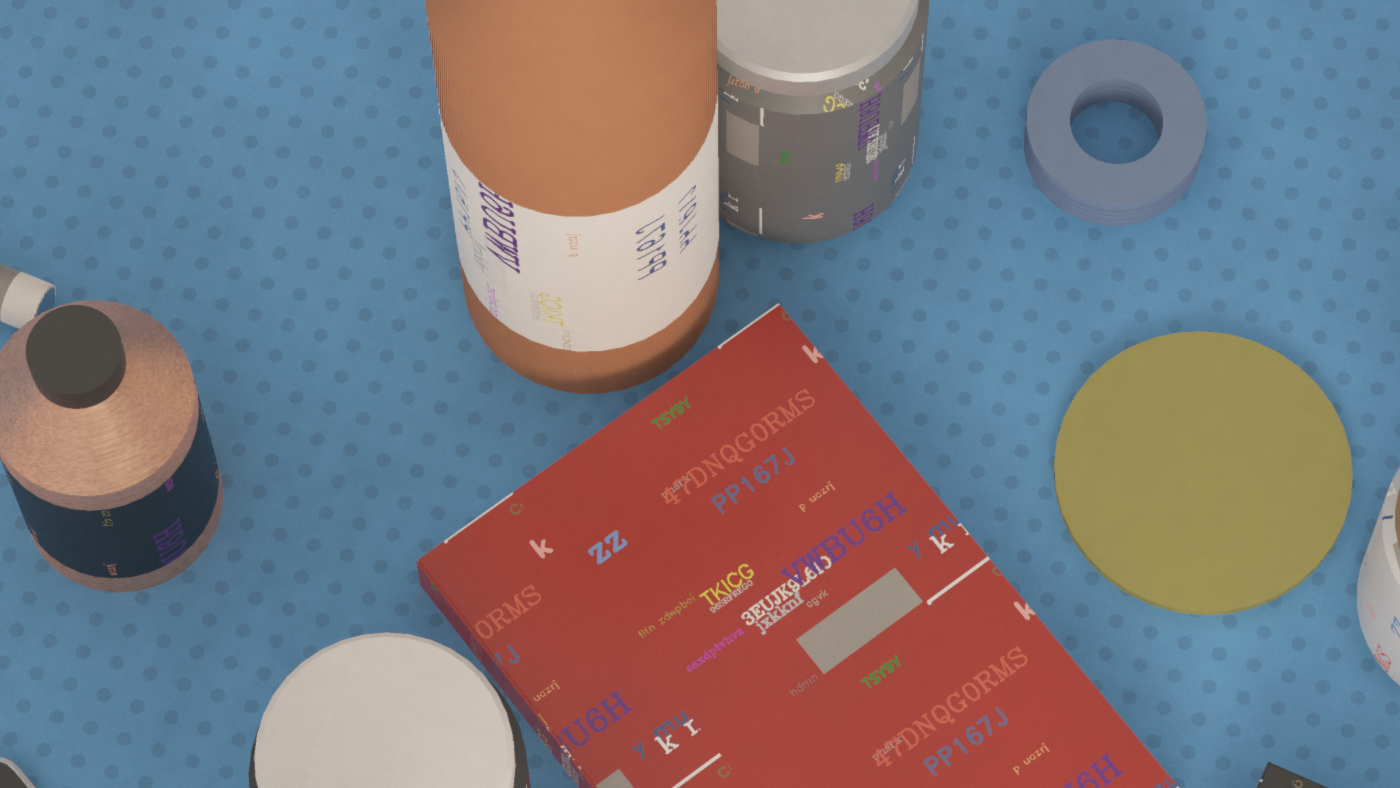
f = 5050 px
Operator: How far into the scene is the coaster at 1202,473, counting from the camera? Give it in metres. No need to be exact.
Robot: 1.7 m.
Operator: Work out how far the spot at pixel 826,454 is from the camera's viewpoint. Give it in metres. No need to be exact.
Robot: 1.7 m.
Operator: So how far away from us is the bottle at 107,446 in this picture? Give it in metres. No need to be exact.
Robot: 1.6 m.
Operator: What's the distance to the spot at pixel 1251,315 from the camera position? Give it in metres. No need to be exact.
Robot: 1.7 m.
Operator: Compute the norm of the vector from the coaster at 1202,473 to the bottle at 107,446. Give it in metres. No need to be exact.
Robot: 0.4 m.
Operator: How far back from the lens is the spot at pixel 967,727? Give it in metres. No need to be exact.
Robot: 1.6 m.
Operator: From where this photo was taken, how far away is the spot at pixel 1213,355? Give it in metres. No need to be exact.
Robot: 1.7 m.
